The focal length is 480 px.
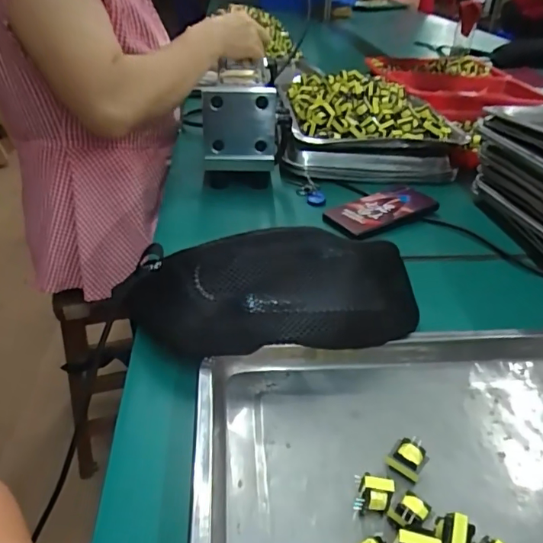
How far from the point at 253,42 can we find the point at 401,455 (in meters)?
0.61

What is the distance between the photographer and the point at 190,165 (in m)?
0.75

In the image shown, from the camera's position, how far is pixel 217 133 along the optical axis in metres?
0.69

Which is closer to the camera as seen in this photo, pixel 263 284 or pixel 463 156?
pixel 263 284

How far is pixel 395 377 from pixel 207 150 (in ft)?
1.47

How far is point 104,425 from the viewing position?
1.18 meters

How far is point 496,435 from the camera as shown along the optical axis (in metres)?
0.37

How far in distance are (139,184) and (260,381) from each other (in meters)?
0.54

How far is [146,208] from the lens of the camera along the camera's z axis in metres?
0.84

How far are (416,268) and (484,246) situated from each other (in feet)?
0.36

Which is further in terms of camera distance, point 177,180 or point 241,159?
point 177,180

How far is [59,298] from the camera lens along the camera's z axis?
0.91 m

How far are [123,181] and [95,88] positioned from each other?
202 mm

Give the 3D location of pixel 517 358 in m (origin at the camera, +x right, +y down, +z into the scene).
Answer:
(0.220, 0.078, 0.427)

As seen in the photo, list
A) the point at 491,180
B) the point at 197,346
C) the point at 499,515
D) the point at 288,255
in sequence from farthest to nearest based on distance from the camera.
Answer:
the point at 491,180, the point at 288,255, the point at 197,346, the point at 499,515

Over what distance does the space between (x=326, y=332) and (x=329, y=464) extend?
0.343 ft

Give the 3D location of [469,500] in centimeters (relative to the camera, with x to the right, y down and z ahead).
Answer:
(13.6, 15.8, 32.9)

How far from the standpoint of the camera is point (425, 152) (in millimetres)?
782

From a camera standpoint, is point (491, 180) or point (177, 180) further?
point (177, 180)

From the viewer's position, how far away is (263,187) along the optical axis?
72.6 centimetres

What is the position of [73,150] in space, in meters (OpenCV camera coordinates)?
(-0.322, -0.197, 0.777)

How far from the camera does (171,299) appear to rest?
0.42 metres

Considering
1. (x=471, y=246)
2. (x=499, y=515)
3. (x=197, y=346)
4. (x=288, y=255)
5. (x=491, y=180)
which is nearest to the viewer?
(x=499, y=515)
